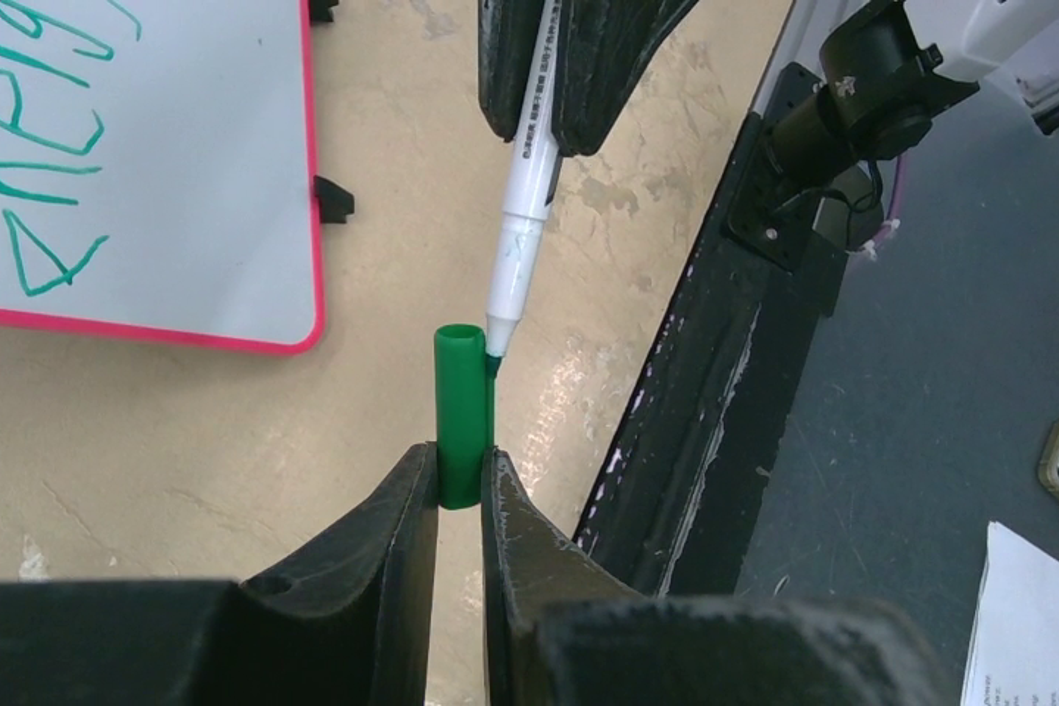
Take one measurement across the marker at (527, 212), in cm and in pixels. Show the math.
Physical size ≈ 6.3 cm
Endpoints: (500, 365), (557, 44)
Size in pixels = √((557 − 500)² + (365 − 44)²) = 326 px
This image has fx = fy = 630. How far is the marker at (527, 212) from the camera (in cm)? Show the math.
Distance = focal length × physical size / size in pixels = 630 × 6.3 / 326 = 12.2 cm
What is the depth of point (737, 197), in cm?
49.1
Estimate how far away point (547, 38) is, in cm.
11.3
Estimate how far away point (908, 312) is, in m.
0.520
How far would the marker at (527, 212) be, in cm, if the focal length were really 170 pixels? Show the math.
Distance = focal length × physical size / size in pixels = 170 × 6.3 / 326 = 3.3 cm
